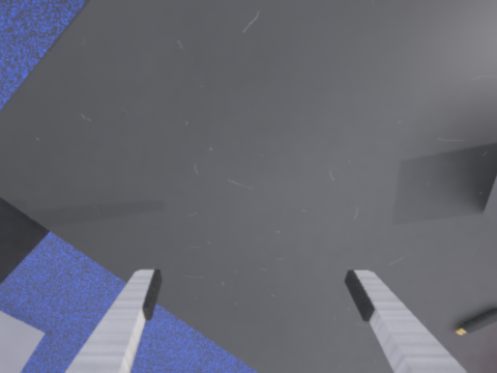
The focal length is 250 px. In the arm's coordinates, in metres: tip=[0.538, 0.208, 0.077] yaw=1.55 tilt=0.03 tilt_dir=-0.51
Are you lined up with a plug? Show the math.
Plug: pixel (481, 320)
Spot straight below the gripper: (245, 187)
Offset right in the image ~ 0.215 m
Offset up in the image ~ -0.135 m
Image right, in the arm's axes = (cos(yaw), sin(yaw)) = (cos(1.55), sin(1.55)) = (0.021, 1.000)
Image up, in the arm's axes = (-sin(yaw), cos(yaw)) = (-1.000, 0.021)
Move = offset right * image right + offset up * image up = 0.215 * (0.021, 1.000) + (-0.135) * (-1.000, 0.021) = (0.140, 0.212) m
Target = tip + move = (0.538, 0.208) + (0.140, 0.212) = (0.678, 0.420) m
Length of the move = sqrt(0.140**2 + 0.212**2) = 0.254 m
Lined up (within 0.02 m)? 0.254 >= 0.02, so no
